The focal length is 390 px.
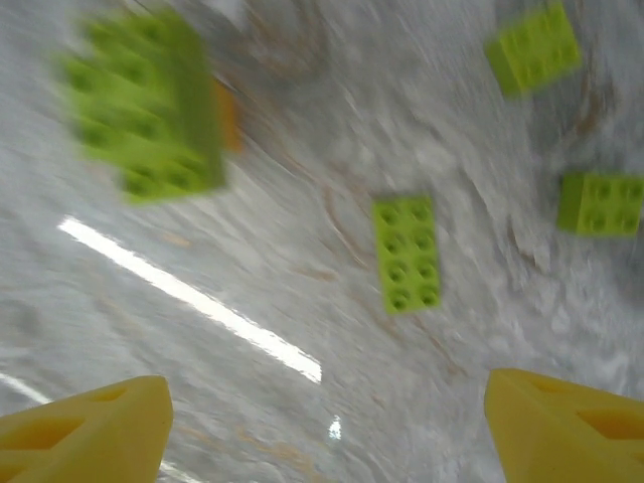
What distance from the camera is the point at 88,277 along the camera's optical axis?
0.739ft

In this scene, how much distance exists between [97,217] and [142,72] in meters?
0.133

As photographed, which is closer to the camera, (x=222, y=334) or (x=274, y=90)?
(x=274, y=90)

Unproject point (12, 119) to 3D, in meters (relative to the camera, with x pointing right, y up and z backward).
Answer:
(-0.166, 0.065, -0.208)

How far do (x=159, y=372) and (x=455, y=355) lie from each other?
17.9cm

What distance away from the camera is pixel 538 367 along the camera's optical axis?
237mm

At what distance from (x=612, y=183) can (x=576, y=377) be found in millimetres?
120

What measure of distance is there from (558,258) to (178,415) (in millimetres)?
247

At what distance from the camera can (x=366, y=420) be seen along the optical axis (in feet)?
0.800

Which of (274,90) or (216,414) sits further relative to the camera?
(216,414)

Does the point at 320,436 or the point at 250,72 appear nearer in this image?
the point at 250,72

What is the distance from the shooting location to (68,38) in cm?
20.0

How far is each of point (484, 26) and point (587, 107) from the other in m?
0.070

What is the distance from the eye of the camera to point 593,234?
20.3 centimetres

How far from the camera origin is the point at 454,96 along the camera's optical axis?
207 millimetres

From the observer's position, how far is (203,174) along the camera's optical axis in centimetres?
13.3

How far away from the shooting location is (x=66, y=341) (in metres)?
0.233

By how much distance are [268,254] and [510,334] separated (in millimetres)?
151

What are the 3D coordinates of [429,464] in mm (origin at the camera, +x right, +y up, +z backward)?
(68, -143, -251)

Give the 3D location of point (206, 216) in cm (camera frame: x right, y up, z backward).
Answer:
(-6.5, 1.4, -21.8)

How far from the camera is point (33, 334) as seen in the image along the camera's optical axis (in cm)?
23.2
